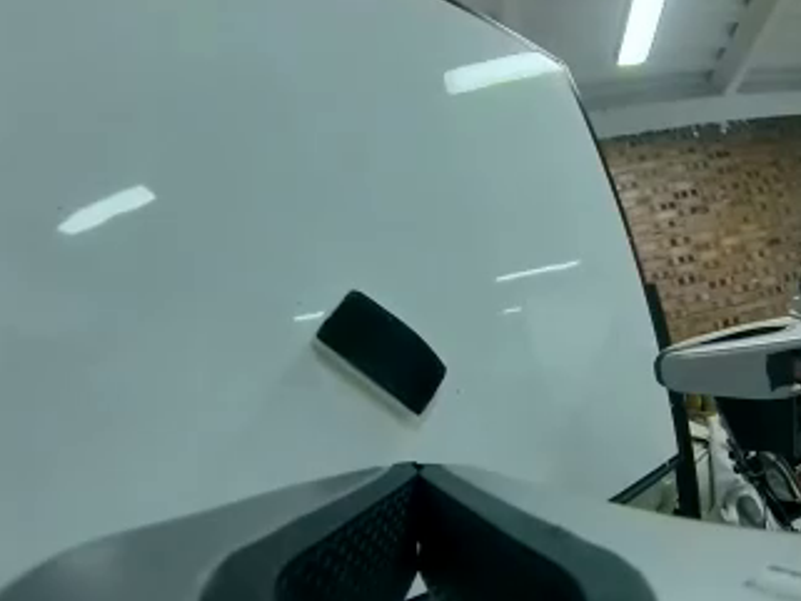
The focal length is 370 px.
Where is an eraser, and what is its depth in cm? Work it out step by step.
Pixel: (383, 352)
Opposite edges: (327, 312), (436, 395)
Span in pixels = √((436 − 327)² + (395 − 312)²) = 137 px
Real span ≈ 12.5 cm
Depth = focal length × real span / span in pixels = 370 × 12.5 / 137 = 33.8 cm
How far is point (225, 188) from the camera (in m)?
0.313
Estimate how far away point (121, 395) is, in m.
0.222
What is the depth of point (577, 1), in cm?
240.1
